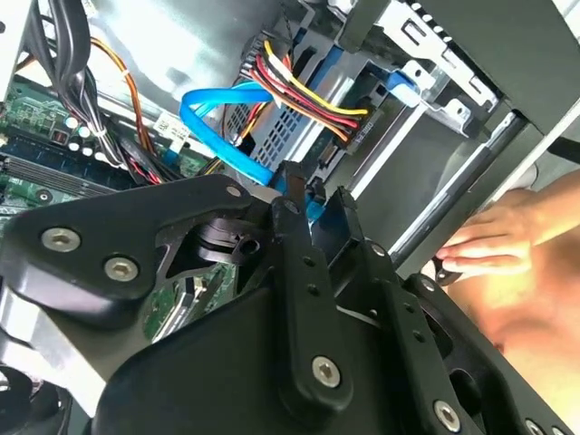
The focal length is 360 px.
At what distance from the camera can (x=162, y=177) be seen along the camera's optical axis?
0.239 metres

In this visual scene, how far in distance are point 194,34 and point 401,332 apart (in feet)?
0.862

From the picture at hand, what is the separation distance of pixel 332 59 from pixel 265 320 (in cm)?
15.9

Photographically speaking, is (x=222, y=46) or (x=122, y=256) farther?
(x=222, y=46)

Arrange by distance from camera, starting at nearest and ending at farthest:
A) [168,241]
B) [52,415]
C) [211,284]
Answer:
1. [168,241]
2. [52,415]
3. [211,284]

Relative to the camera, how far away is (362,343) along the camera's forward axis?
3.21 inches

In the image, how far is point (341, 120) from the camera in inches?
6.49

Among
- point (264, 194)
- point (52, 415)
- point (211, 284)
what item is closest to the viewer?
point (264, 194)

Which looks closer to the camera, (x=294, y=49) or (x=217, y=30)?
(x=294, y=49)

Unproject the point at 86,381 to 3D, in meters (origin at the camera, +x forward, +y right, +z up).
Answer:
(0.061, -0.035, -0.029)

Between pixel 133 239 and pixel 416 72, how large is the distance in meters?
0.145

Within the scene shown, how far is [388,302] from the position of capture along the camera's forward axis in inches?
3.57

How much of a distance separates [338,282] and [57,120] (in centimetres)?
24.3

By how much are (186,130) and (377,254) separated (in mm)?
179

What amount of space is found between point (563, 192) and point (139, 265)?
0.586 meters

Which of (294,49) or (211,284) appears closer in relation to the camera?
(294,49)

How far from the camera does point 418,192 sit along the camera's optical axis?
217mm

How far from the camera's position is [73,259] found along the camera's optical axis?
2.57 inches

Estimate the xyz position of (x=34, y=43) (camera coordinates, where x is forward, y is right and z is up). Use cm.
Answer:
(16.2, -11.5, 7.8)

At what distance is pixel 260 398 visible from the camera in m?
0.061

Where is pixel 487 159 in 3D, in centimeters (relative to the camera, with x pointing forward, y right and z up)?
(19.0, 10.6, 3.0)

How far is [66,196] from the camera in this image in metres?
0.289

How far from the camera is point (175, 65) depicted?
0.900 ft
